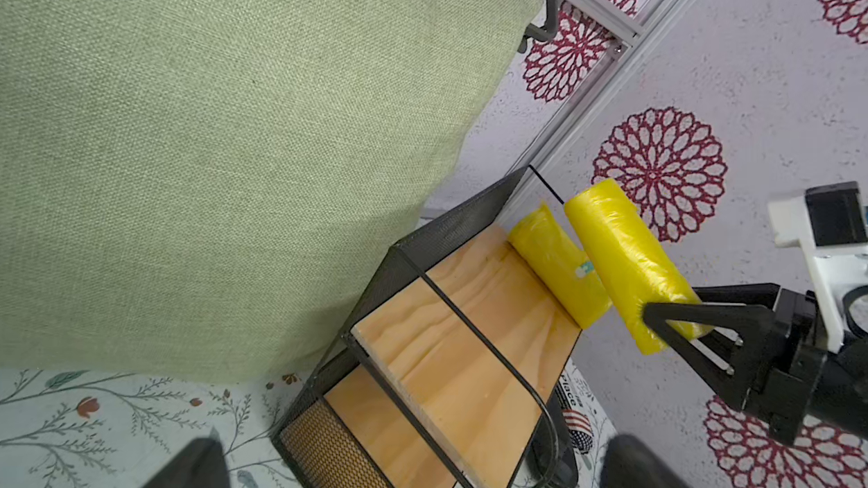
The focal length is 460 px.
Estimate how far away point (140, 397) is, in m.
0.390
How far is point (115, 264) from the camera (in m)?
0.284
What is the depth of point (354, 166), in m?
0.332
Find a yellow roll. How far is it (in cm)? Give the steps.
Position in the image: (636, 268)
Edges: (602, 283), (662, 247)
Size in pixels = √((662 − 602)² + (283 − 247)²) = 70 px
Real size ≈ 5.2 cm
Distance from the camera = focal length × real size ÷ size in pixels = 460 × 5.2 ÷ 70 = 34.2 cm
